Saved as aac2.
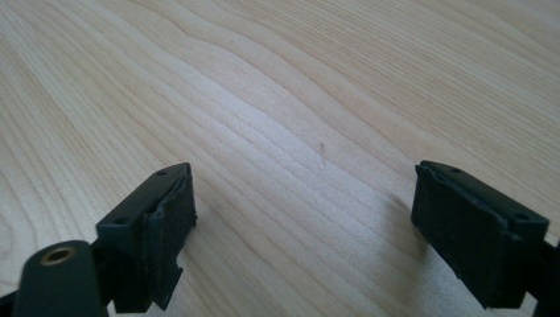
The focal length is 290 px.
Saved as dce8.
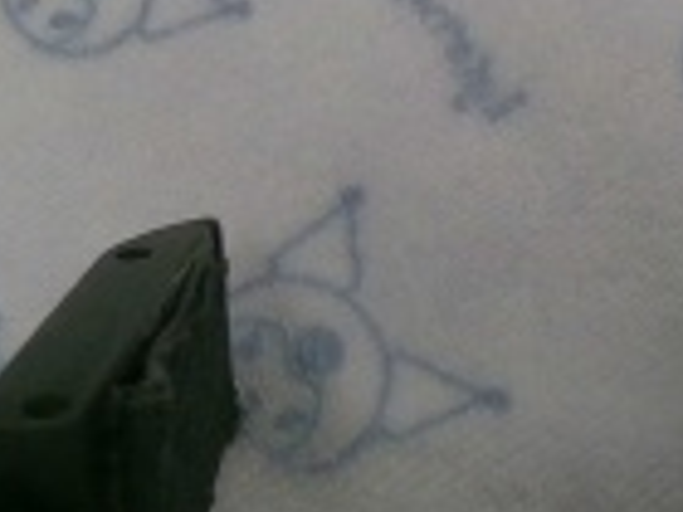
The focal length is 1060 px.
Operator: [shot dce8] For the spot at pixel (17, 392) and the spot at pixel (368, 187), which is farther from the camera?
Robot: the spot at pixel (368, 187)
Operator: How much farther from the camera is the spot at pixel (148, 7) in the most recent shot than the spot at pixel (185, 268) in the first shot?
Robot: 0.050 m
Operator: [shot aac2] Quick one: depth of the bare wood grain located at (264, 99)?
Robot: 0.136 m
